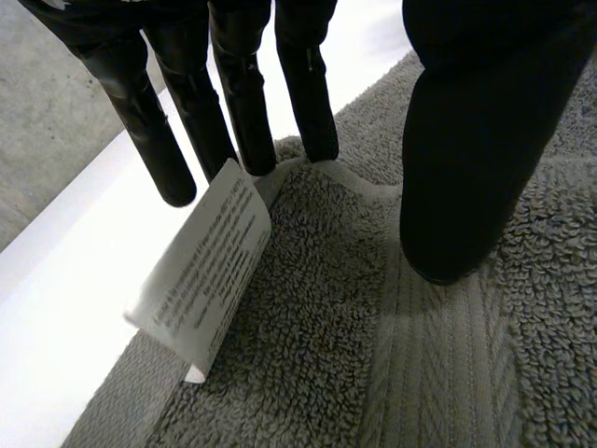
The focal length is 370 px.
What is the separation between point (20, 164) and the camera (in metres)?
0.477

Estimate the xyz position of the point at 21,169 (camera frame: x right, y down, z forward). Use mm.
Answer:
(-365, -76, 477)

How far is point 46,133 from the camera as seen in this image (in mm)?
498

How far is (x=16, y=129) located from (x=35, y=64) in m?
0.094

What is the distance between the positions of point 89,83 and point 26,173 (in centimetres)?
16.2

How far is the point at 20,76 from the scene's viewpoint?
0.475 meters

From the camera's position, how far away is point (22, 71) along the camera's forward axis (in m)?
0.478

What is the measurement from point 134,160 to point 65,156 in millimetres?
154

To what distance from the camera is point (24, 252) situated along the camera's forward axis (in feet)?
1.329

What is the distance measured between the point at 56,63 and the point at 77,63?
2.9 cm

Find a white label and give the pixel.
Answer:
(204, 271)

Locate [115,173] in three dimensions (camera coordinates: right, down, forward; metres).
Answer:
(-0.224, -0.066, 0.442)

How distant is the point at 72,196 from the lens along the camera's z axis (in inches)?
18.17

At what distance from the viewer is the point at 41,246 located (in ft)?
1.281

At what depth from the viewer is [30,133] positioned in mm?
484
